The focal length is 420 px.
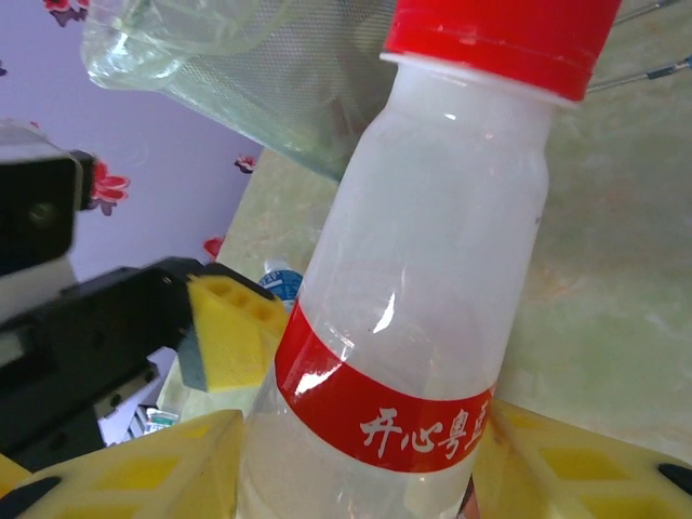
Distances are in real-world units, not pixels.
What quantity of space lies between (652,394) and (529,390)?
70 mm

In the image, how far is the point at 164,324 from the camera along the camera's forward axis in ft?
0.628

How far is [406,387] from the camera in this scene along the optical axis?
0.208 feet

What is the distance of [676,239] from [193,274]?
0.276 metres

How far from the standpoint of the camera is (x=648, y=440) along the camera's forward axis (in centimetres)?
22.9

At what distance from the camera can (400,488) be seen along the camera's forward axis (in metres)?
0.068

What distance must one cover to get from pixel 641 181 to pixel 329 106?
0.249 meters

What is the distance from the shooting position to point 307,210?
57.7 cm

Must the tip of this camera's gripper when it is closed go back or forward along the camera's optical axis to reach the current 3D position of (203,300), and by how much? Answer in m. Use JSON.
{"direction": "forward", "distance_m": 0.085}

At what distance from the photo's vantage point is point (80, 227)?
679mm

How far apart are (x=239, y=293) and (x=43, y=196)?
81mm

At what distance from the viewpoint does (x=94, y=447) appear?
0.168 meters

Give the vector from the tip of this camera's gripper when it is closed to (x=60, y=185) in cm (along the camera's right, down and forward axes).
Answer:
(-9.7, -6.1, 4.5)

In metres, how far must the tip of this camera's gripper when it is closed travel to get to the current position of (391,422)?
0.031

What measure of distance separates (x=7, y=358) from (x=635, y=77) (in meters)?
0.396

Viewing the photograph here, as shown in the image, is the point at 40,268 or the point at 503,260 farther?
the point at 40,268

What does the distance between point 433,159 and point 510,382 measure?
271 millimetres

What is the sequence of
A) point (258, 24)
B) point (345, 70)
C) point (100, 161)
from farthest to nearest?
1. point (100, 161)
2. point (345, 70)
3. point (258, 24)

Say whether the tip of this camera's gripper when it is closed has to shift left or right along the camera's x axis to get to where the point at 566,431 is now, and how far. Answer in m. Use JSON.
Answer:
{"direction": "right", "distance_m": 0.036}

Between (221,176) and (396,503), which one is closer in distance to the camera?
(396,503)

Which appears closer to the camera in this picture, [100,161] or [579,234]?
[579,234]

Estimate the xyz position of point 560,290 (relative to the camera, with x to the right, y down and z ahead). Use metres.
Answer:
(0.148, 0.021, 0.293)

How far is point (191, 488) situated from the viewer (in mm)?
63

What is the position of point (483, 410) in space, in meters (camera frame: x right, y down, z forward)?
(0.023, 0.026, 0.073)

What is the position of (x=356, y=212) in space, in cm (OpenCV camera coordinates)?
(0.1, -0.8, 6.8)

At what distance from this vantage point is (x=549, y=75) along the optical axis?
0.059 meters

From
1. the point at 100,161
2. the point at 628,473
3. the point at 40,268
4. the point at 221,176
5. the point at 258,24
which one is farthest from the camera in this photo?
the point at 221,176
